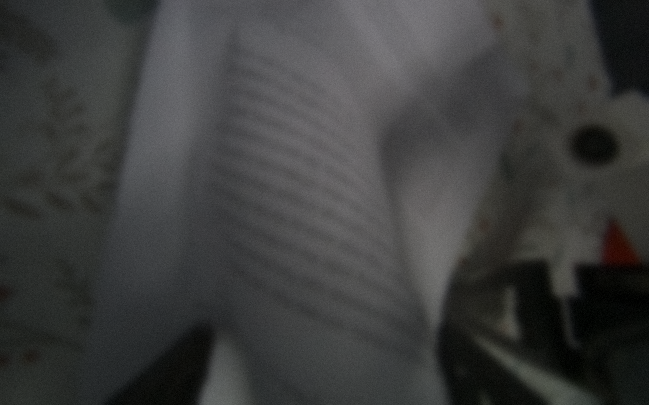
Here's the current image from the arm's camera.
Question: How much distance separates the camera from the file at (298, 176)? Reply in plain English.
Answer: It's about 7.4cm away.

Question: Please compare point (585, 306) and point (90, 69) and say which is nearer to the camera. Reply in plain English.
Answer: Point (90, 69) is in front.

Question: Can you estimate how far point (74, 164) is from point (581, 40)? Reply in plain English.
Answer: Just about 40.5cm.

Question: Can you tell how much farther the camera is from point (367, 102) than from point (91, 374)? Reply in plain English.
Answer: Around 4.7cm deeper.

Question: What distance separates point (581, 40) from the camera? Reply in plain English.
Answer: I'd estimate 23.1cm.

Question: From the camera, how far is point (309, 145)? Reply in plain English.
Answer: Close to 7.6cm.

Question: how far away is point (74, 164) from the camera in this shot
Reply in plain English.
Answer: That's 8.1cm.

